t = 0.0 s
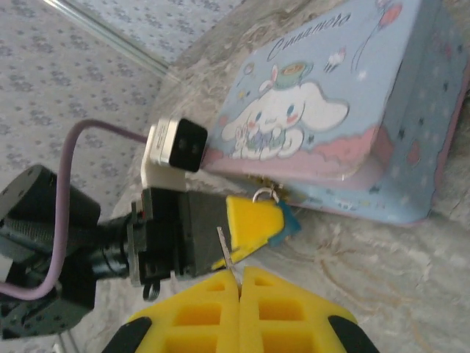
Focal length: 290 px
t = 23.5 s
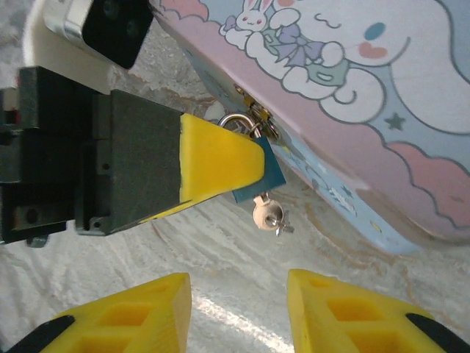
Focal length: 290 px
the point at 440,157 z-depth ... 8.1 cm
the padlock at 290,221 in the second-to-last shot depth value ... 19.6 cm
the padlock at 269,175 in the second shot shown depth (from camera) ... 12.9 cm
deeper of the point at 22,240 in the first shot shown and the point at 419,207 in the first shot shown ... The point at 22,240 in the first shot shown
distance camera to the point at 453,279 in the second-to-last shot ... 15.7 cm
